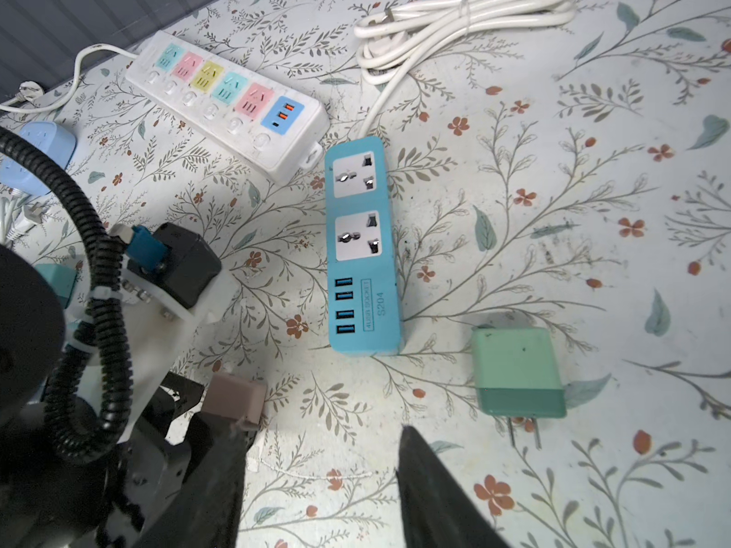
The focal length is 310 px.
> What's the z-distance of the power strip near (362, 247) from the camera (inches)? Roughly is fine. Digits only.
9
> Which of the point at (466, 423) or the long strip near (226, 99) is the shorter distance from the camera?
point at (466, 423)
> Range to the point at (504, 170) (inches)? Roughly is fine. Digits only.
10
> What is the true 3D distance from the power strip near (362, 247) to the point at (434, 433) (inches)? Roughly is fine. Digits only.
5
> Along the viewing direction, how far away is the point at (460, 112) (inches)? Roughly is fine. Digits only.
11
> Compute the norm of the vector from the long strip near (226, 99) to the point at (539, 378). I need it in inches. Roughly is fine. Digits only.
14
